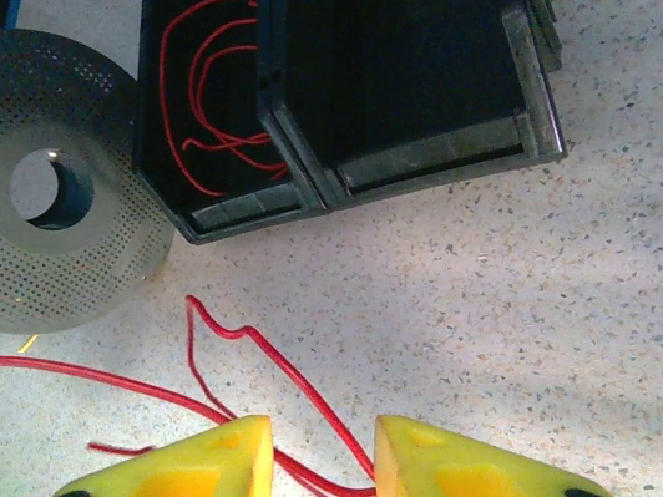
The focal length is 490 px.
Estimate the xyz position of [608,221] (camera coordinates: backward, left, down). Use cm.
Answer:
(-21.9, -12.3, -1.2)

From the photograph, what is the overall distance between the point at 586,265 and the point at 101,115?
1.038 ft

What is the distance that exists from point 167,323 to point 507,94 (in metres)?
0.29

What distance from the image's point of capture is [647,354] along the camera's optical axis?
0.20 m

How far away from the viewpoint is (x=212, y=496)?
63 mm

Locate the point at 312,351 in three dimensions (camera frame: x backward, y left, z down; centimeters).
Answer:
(-30.0, 1.2, 6.4)

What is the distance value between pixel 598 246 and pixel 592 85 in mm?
77

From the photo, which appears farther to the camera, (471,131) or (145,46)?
(145,46)

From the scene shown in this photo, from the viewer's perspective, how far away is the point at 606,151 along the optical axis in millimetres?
224

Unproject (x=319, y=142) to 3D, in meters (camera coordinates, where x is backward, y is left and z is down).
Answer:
(-0.255, 0.006, -0.055)

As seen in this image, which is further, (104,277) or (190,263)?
(190,263)

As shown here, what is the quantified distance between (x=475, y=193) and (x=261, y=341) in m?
0.17

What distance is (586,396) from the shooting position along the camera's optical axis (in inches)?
8.34

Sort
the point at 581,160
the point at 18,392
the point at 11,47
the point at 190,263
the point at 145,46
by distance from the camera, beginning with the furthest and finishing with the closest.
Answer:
1. the point at 18,392
2. the point at 190,263
3. the point at 145,46
4. the point at 11,47
5. the point at 581,160

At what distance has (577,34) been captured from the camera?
0.24 m

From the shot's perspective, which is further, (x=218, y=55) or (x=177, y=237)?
(x=177, y=237)

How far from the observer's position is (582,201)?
0.23m

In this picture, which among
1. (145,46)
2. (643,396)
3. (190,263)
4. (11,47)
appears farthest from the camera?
(190,263)

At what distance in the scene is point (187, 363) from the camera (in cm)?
36.5

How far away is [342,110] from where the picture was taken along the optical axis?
28.0 centimetres

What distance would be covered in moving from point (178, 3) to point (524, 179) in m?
0.26

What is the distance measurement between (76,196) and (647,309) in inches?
14.30

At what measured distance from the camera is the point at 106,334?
0.44 meters
